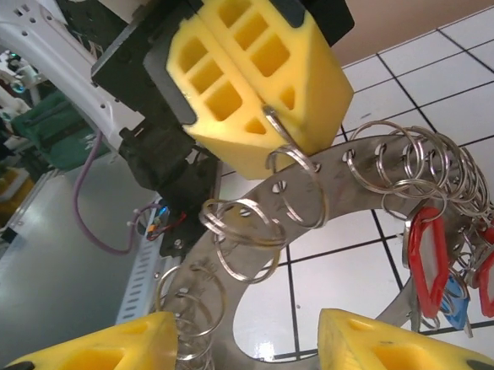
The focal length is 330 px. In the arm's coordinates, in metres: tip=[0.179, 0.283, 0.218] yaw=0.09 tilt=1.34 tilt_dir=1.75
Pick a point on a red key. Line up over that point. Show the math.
Red key: pixel (426, 254)
Where the gripper would land: below the picture
Gap right in the picture ≈ 0.058 m
Gap up in the picture ≈ 0.026 m
Picture right, in the arm's axes = (cos(yaw), sin(yaw)) = (cos(0.09), sin(0.09)) = (0.996, 0.090)
Picture up, in the arm's axes = (-sin(yaw), cos(yaw)) = (-0.090, 0.996)
Move = gap right · picture right + gap up · picture up = 0.058 · (0.996, 0.090) + 0.026 · (-0.090, 0.996) = (0.055, 0.031) m
Target = tip + move = (0.179, 0.283) + (0.055, 0.031) = (0.234, 0.314) m
Distance to move = √(0.055² + 0.031²) = 0.063 m
Lined up to begin with (within 0.02 m)? 0.063 ≥ 0.02, so no
